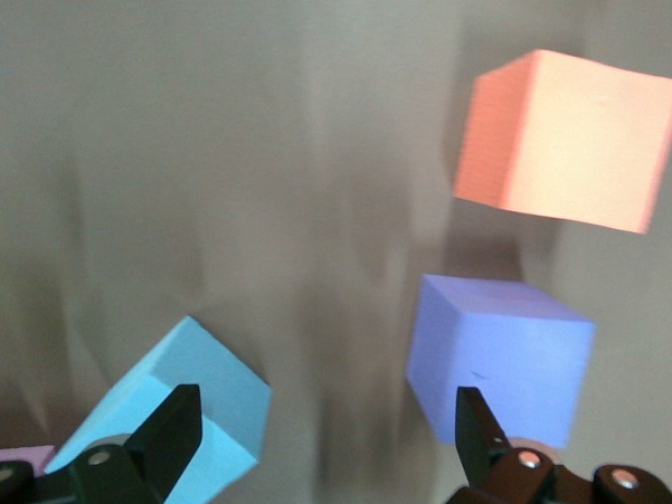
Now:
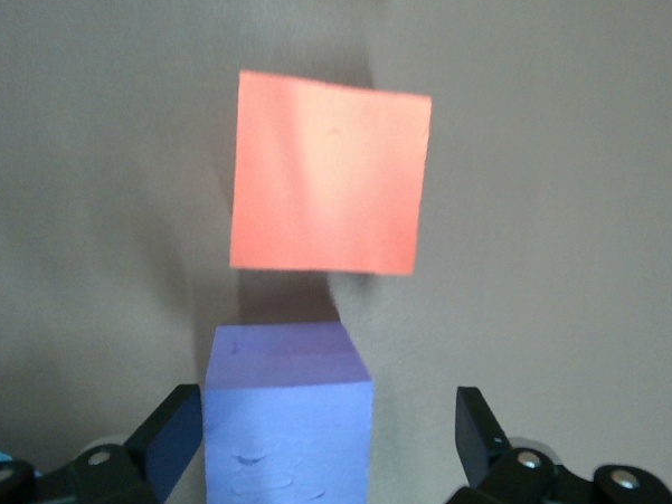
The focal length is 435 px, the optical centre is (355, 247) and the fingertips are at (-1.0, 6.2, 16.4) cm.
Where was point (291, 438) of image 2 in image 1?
[518, 363]
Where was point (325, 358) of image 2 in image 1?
[538, 305]
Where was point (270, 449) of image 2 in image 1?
[500, 370]
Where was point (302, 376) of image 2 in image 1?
[530, 311]
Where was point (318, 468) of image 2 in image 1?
[535, 393]
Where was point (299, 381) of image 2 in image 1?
[530, 314]
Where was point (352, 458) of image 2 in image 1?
[564, 389]
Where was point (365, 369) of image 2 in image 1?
[579, 315]
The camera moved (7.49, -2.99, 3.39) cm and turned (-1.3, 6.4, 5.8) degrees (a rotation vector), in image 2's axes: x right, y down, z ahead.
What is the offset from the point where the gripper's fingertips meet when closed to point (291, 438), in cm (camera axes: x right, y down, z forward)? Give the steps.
Match in image 1: (518, 363)
Lens distortion: small
Without the rotation = (518, 363) rotated by (1.3, -6.4, -5.8) degrees = (474, 335)
Parallax in x = 474 - 291 = 183 px
Pixels from centre = 474 - 355 = 119 px
Depth = (focal length * move right - pixels from centre * move ahead) / parallax = (435 * 7.49 - 119 * 3.39) / 183 = (3258.15 - 403.41) / 183 = 2854.74 / 183 = 15.6 cm
Right of the camera = (x - centre x) * depth / focal length = (291 - 355) * 15.6 / 435 = -2.3 cm
Down from the camera = (y - centre y) * depth / focal length = (438 - 247) * 15.6 / 435 = 6.8 cm
Offset = (right, down, depth) - fingertips = (-2.3, 6.8, 15.6) - (-1.0, 6.2, 16.4) = (-1.3, 0.6, -0.8) cm
Would the fingertips close on that exact spot? yes
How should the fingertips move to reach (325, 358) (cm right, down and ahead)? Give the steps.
Match in image 1: (538, 305)
Lens distortion: small
Without the rotation = (538, 305) rotated by (1.3, -6.4, -5.8) degrees = (487, 277)
Parallax in x = 487 - 325 = 162 px
Pixels from centre = 487 - 355 = 132 px
Depth = (focal length * move right - pixels from centre * move ahead) / parallax = (435 * 7.49 - 132 * 3.39) / 162 = (3258.15 - 447.48) / 162 = 2810.67 / 162 = 17.3 cm
Right of the camera = (x - centre x) * depth / focal length = (325 - 355) * 17.3 / 435 = -1.2 cm
Down from the camera = (y - centre y) * depth / focal length = (358 - 247) * 17.3 / 435 = 4.4 cm
Offset = (right, down, depth) - fingertips = (-1.2, 4.4, 17.3) - (-1.0, 6.2, 16.4) = (-0.2, -1.8, 0.9) cm
Would the fingertips close on that exact spot? maybe
